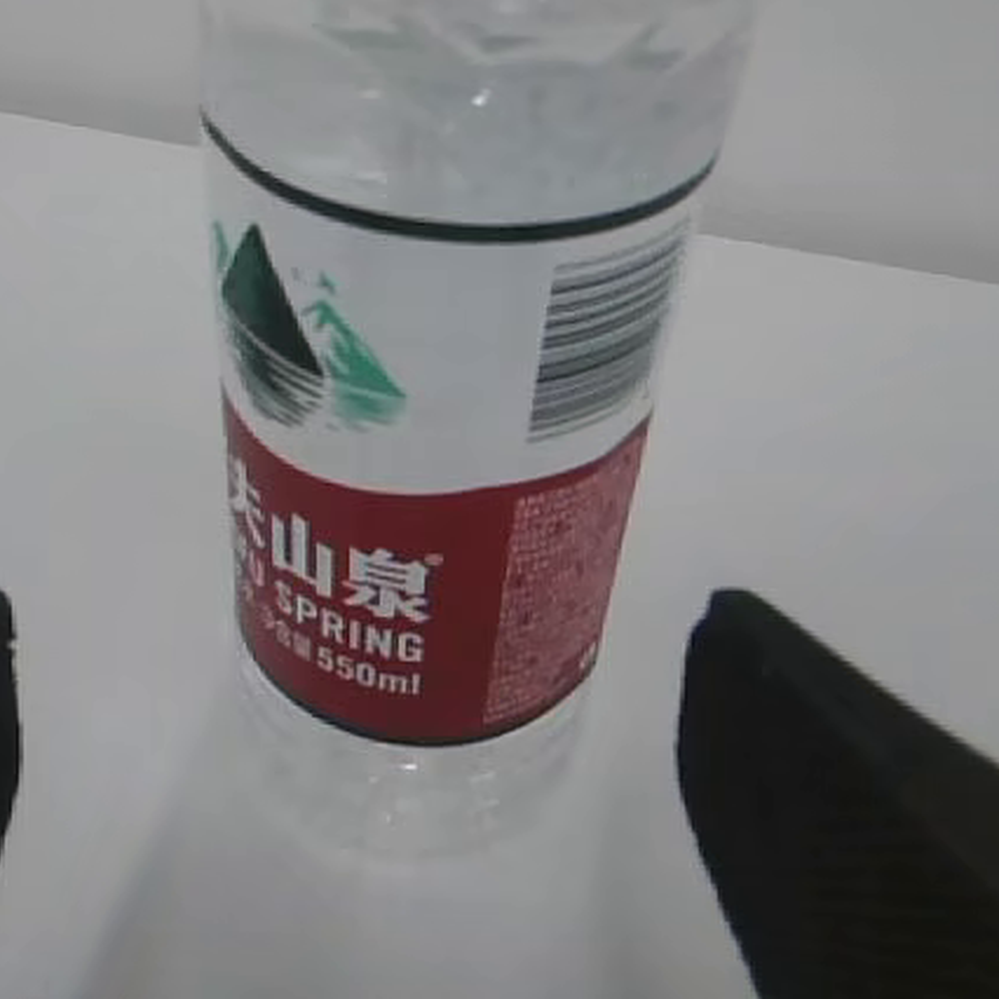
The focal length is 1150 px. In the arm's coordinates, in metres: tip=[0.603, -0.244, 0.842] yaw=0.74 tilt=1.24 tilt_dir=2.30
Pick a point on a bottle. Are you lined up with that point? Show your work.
Bottle: at (444, 343)
Where the gripper would land, going straight down: (316, 970)
Gap right in the image ≈ 0.011 m
Gap up in the image ≈ 0.027 m
Image right, in the arm's axes = (cos(yaw), sin(yaw)) = (cos(0.74), sin(0.74)) = (0.738, 0.674)
Image up, in the arm's axes = (-sin(yaw), cos(yaw)) = (-0.674, 0.738)
Move = gap right × image right + gap up × image up = 0.011 × (0.738, 0.674) + 0.027 × (-0.674, 0.738) = (-0.010, 0.027) m
New position = tip + move = (0.603, -0.244) + (-0.010, 0.027) = (0.593, -0.217) m
Distance to move = √((-0.010)² + 0.027²) = 0.029 m
Lined up (within 0.02 m)? 0.029 ≥ 0.02, so no
